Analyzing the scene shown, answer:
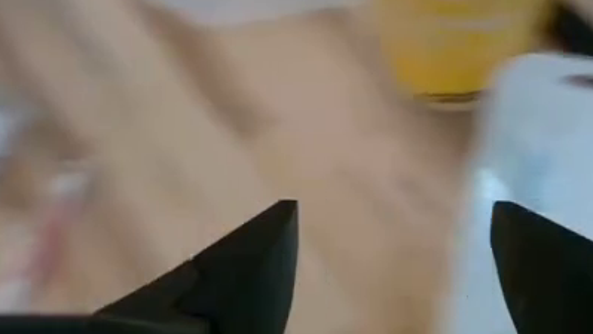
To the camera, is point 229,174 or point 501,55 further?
point 229,174

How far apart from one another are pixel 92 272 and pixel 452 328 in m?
0.259

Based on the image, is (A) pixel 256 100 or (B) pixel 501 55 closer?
(B) pixel 501 55

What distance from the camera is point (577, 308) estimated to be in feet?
0.226

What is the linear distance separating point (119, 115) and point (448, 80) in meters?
0.259

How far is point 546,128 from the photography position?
267mm

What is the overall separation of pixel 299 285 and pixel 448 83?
0.545 feet

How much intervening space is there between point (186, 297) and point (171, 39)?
0.362 meters

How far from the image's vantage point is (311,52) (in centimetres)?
36.4

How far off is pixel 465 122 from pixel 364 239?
10.6 cm

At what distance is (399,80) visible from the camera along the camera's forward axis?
327mm

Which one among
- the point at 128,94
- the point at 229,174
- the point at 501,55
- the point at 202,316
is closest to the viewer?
the point at 202,316

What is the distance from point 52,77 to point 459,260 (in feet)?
1.162

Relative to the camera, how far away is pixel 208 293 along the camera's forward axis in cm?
6.9

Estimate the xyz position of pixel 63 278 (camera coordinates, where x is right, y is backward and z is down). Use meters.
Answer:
(-0.171, -0.384, 0.082)

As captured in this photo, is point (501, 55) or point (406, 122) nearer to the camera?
point (501, 55)

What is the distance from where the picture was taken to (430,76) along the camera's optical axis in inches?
11.01

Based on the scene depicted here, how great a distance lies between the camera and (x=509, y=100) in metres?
0.250

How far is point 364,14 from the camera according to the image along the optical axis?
358mm

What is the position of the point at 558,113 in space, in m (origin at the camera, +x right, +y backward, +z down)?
(0.151, -0.263, -0.031)

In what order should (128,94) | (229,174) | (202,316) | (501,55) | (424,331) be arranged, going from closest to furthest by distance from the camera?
(202,316) → (501,55) → (424,331) → (229,174) → (128,94)

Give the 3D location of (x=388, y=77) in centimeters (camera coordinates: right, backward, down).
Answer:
(6.7, -34.5, -6.5)

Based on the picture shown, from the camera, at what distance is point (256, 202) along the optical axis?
0.354 m
